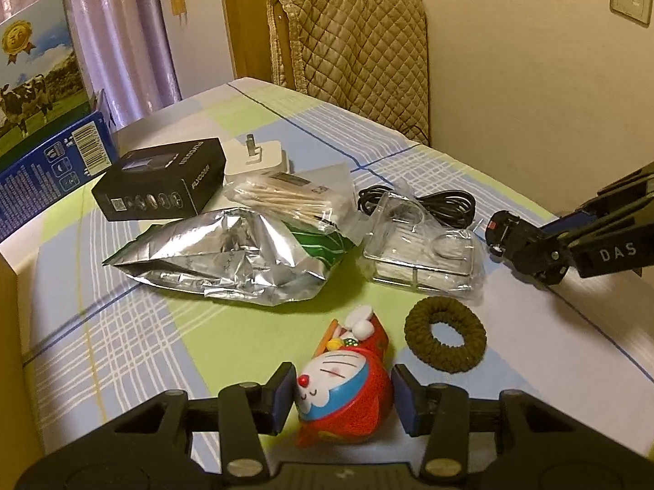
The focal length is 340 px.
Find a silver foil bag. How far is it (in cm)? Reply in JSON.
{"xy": [236, 253], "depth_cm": 21.3}
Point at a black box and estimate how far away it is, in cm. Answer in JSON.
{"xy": [168, 181], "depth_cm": 25.6}
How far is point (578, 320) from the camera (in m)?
0.196
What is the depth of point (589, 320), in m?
0.195
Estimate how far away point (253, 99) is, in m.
0.480
